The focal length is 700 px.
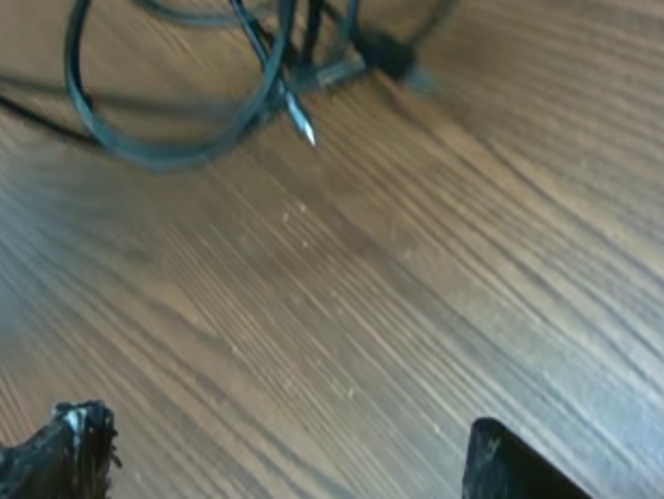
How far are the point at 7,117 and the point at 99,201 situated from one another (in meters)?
0.136

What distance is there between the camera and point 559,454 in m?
0.286

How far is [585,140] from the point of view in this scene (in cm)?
31.6

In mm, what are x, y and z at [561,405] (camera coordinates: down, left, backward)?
(62, -92, -291)

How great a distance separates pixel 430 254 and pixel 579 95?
100 millimetres

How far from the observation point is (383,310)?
0.334m

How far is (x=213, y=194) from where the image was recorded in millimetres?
398

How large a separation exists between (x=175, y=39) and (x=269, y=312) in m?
0.207

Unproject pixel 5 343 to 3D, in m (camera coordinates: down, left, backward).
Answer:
(0.059, 0.208, -0.437)

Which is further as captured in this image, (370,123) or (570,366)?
(370,123)

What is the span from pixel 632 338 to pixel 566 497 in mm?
234

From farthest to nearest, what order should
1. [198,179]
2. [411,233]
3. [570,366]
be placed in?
1. [198,179]
2. [411,233]
3. [570,366]

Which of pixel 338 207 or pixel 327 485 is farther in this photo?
pixel 338 207

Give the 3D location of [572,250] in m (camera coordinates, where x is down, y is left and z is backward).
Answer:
(0.000, -0.103, -0.305)

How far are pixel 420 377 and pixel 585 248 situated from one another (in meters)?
0.091

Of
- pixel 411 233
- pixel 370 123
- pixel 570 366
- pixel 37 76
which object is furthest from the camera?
pixel 37 76

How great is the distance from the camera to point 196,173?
40.8 centimetres

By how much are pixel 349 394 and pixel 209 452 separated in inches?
3.15

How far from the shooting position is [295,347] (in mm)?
348

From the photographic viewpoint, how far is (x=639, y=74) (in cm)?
31.4

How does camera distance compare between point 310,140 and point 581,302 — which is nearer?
point 581,302

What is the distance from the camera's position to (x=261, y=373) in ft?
1.156

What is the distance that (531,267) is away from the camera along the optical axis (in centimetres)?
31.0
